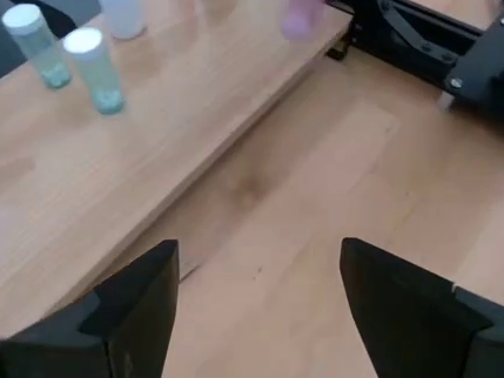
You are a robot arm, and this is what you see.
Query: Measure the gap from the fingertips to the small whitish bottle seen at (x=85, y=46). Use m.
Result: approximately 0.211 metres
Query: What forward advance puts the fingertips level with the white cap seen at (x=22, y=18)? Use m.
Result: approximately 0.199 metres
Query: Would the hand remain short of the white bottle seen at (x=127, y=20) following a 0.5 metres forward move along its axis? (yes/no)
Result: no
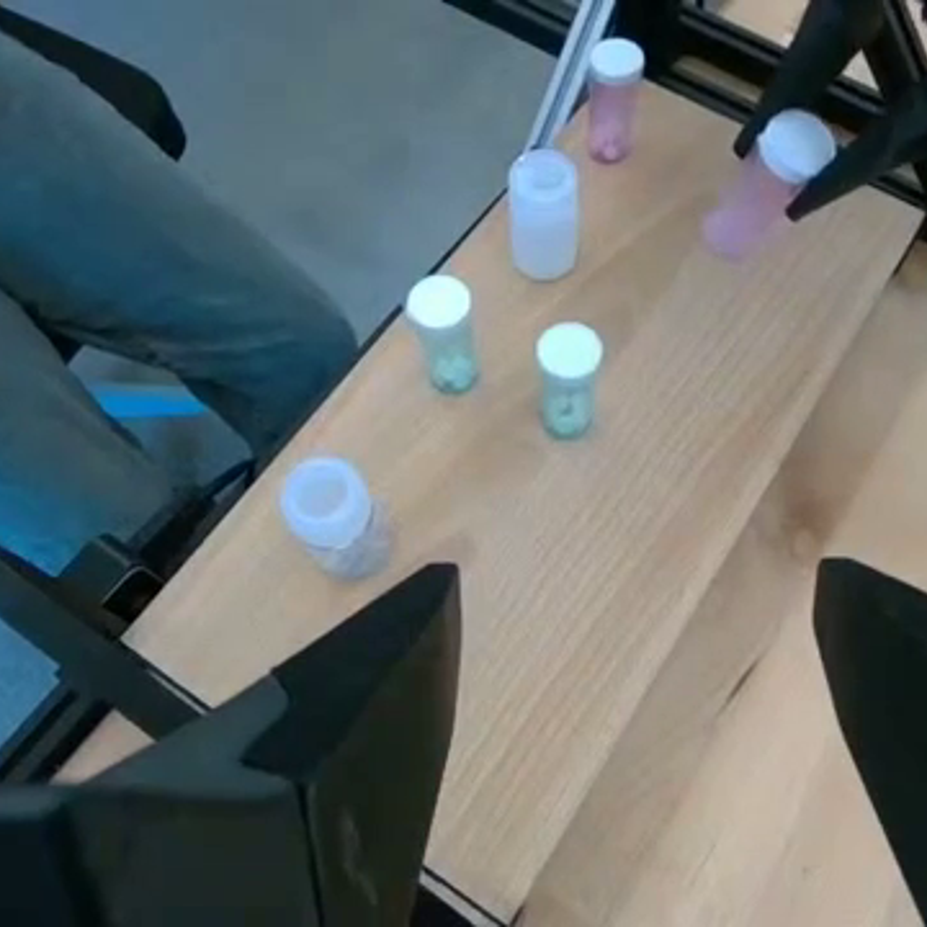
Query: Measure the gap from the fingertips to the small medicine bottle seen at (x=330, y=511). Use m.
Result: approximately 0.224 metres
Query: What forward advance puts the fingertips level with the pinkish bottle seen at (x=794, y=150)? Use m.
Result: approximately 0.206 metres
